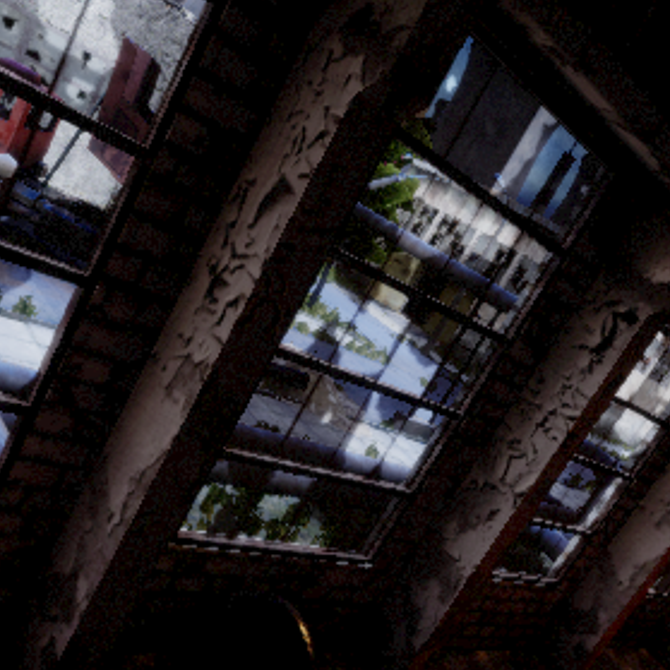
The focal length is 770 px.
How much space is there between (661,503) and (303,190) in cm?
913

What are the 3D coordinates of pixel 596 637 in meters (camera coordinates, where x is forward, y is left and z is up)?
(11.67, -4.26, -4.90)

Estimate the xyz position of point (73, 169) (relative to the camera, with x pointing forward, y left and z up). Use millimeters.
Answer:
(29115, 9286, 5674)

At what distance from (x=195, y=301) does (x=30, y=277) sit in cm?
1458

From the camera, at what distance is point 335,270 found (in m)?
60.7

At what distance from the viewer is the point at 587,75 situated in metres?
6.00

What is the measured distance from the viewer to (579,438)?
8.44m

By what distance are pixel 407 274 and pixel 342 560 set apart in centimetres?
4793

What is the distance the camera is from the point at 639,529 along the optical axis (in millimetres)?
11757

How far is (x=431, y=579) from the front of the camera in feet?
29.2

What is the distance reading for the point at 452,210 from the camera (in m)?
55.3

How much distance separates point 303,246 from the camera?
211 inches

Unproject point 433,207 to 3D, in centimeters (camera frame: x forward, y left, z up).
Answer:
(5703, -730, 869)

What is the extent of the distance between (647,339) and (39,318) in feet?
41.5

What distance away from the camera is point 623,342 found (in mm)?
8133

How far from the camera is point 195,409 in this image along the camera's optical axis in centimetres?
546

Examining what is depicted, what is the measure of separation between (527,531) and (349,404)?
8.22 meters

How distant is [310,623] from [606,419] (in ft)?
166
